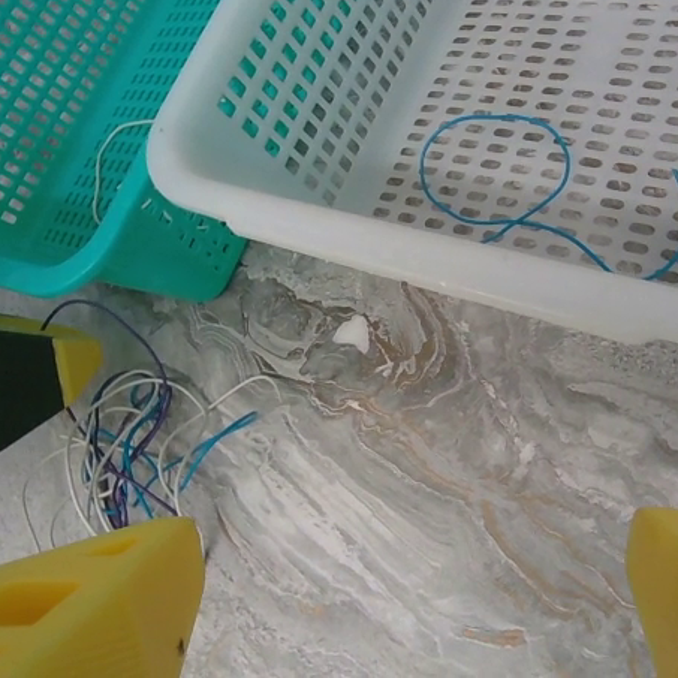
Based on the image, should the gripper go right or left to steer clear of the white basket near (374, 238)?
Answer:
Right.
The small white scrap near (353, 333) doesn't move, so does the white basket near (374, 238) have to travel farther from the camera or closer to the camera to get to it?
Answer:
Farther.
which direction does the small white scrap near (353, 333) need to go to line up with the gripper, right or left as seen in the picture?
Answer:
Right.
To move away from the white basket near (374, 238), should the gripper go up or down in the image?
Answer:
Down.
